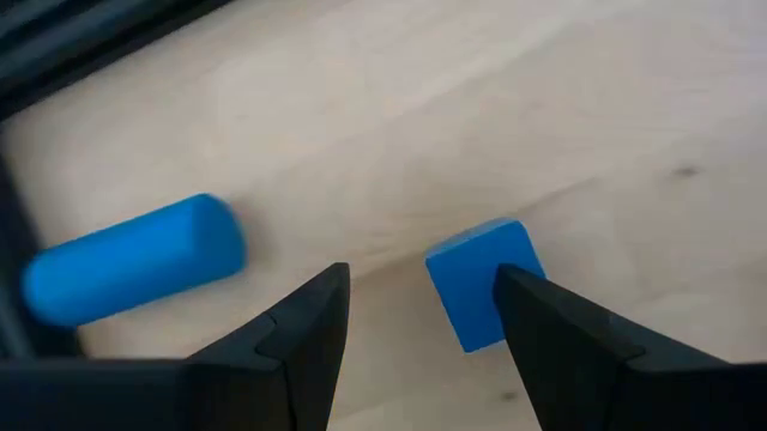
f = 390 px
If the blue cube at (482, 281) stays put and the blue cylinder at (133, 262) is nudged so they touch, which way is the blue cylinder at (133, 262) nudged, left or right, as the camera sees it? -> right
If the blue cylinder at (133, 262) were slid straight toward the blue cube at (482, 281), would it move right or left across the image? -> right
